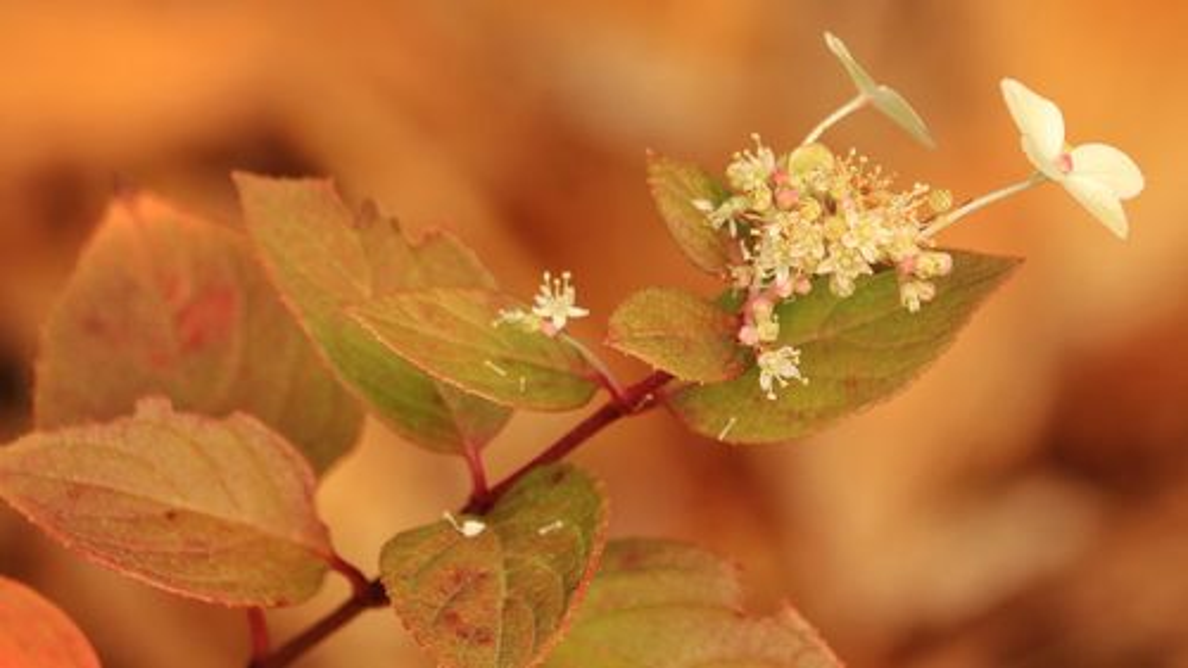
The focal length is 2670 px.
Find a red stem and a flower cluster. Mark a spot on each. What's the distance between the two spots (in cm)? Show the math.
Red stem: at (580, 433), depth ≈ 36.3 cm
Flower cluster: at (818, 236), depth ≈ 32.8 cm
Offset across the image ≈ 3.9 cm
Depth offset = 36.3 − 32.8 = 3.5 cm
Distance = √(offset across the image² + depth offset²) = √(3.9² + 3.5²) = 5.2 cm
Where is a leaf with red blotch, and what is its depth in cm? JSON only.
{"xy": [184, 334], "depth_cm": 42.9}
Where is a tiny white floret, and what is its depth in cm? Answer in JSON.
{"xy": [1077, 162], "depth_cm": 34.5}
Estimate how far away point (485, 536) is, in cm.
35.9
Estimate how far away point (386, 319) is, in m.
0.347
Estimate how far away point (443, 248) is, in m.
0.390
